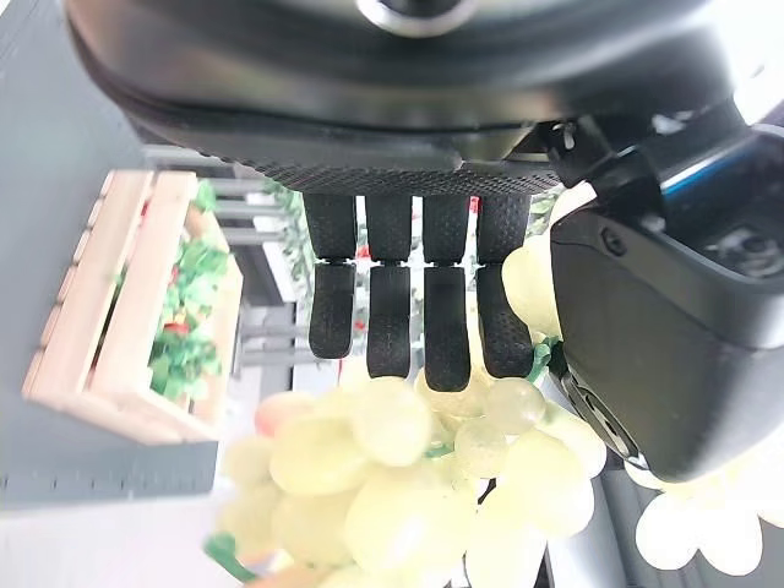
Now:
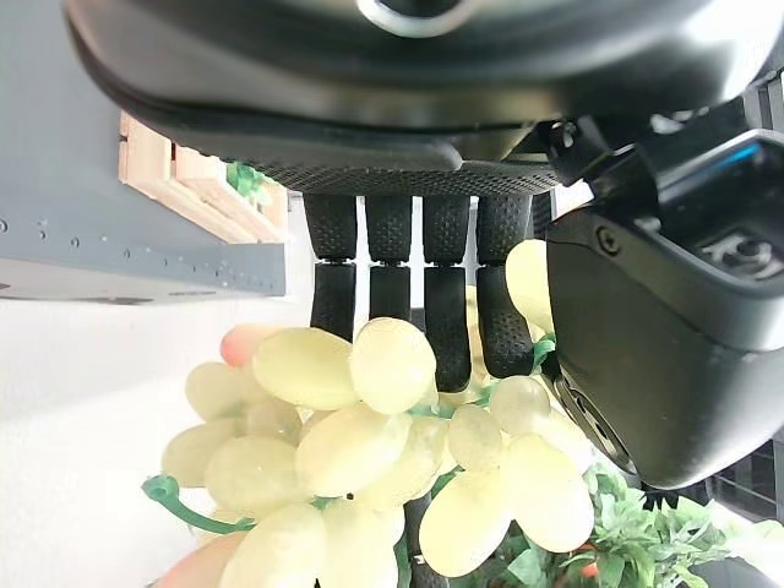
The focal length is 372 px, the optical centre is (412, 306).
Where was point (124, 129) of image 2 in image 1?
[46, 337]
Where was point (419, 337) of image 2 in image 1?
moved
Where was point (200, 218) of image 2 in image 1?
[114, 424]
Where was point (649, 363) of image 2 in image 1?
on the gripper
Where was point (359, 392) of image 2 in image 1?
moved
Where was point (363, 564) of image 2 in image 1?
out of view
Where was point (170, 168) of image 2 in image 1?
[86, 380]
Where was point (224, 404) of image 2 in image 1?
moved
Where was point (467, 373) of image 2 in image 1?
moved
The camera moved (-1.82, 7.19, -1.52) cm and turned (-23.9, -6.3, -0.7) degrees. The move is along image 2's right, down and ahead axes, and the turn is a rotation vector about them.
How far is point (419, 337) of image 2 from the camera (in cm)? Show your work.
Match in image 1: it moved, so can't triangulate
Depth ≈ 9.3 cm
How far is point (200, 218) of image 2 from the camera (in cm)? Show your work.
Match in image 1: (114, 424)
Lens distortion: small
Without the rotation = (114, 424) rotated by (23.9, 6.3, 0.7) degrees = (185, 259)
Shift in y = 259 - 218 = 41 px
Pixels from centre = 259 - 306 = -47 px
Depth = (focal length * move down - pixels from centre * move ahead) / shift = (372 * 7.19 - (-47) * (-1.52)) / 41 = (2674.68 - 71.44) / 41 = 2603.24 / 41 = 63.5 cm
